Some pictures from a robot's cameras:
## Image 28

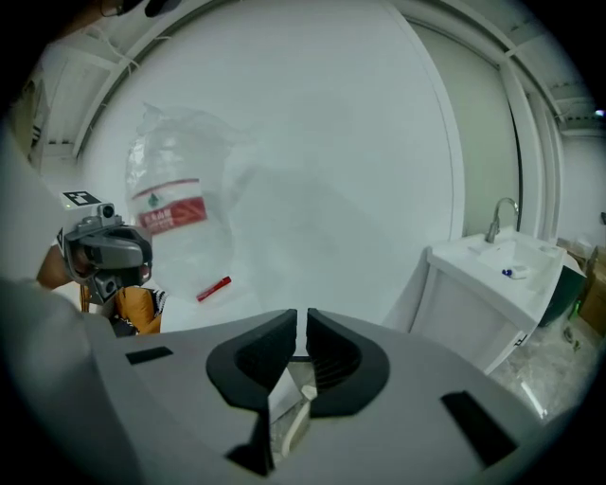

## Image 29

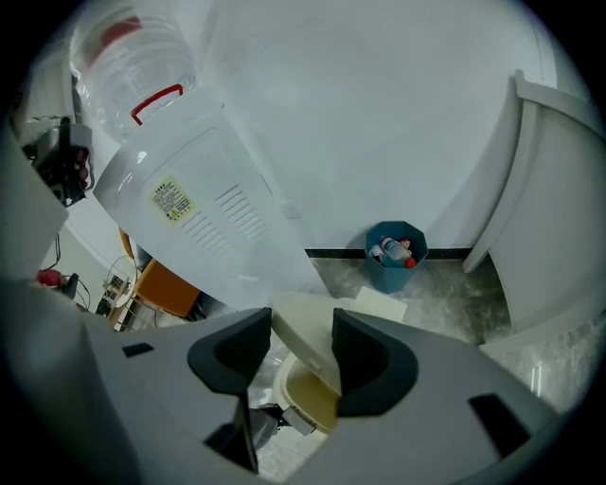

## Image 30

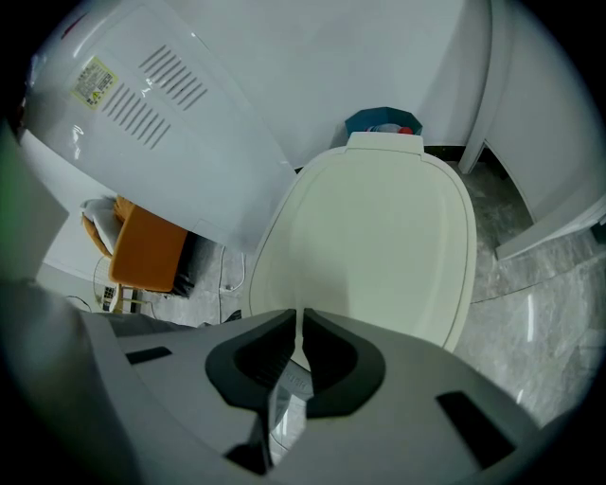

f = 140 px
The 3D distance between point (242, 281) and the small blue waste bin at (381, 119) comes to 0.858 m.
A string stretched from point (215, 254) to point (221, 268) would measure 0.116 m.
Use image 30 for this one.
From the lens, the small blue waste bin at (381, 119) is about 0.351 m away.
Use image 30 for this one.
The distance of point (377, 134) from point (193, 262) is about 1.175 m.
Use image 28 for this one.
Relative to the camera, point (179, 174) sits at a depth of 0.239 m.
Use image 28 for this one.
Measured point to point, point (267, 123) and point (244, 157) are 0.166 m apart.
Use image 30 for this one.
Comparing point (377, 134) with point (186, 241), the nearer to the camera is point (377, 134).
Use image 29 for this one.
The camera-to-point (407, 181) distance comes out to 0.376 m.
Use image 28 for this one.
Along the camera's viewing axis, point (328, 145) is 0.484 m out.
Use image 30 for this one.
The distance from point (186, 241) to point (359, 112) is 1.314 m.
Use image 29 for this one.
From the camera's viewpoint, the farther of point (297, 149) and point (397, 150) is point (297, 149).
